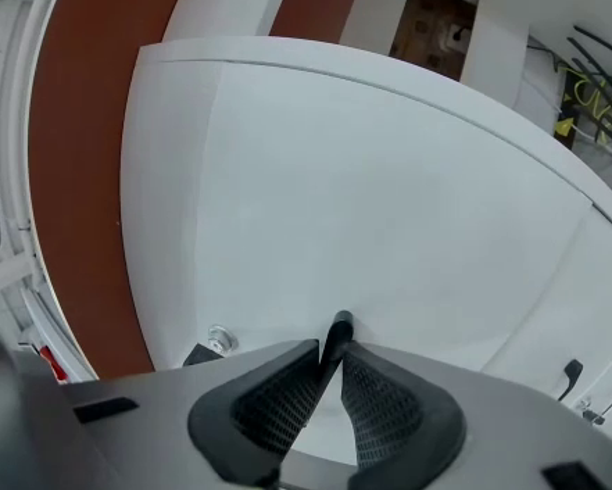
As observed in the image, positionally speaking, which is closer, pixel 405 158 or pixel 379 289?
pixel 405 158

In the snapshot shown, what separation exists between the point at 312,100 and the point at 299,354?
115 mm

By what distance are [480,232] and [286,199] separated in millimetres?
93

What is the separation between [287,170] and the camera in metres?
0.091

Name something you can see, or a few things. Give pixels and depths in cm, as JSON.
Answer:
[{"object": "lock", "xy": [218, 340], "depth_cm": 12.7}]

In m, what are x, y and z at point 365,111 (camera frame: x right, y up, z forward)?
(0.023, 0.055, 0.074)

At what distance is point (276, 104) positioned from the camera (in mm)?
81

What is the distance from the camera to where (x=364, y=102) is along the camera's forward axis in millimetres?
73

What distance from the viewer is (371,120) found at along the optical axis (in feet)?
0.246

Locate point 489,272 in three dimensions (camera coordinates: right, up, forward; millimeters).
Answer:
(93, -15, 84)

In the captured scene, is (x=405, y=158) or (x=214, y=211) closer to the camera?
(x=405, y=158)

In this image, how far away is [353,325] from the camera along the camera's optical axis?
10.5 centimetres

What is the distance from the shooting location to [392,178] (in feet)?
0.266

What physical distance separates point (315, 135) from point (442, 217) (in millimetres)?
66

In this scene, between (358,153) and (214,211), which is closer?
(358,153)

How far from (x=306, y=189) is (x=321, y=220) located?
0.016 meters

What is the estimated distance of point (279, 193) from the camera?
0.096m

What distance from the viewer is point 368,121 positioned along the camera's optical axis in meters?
0.076
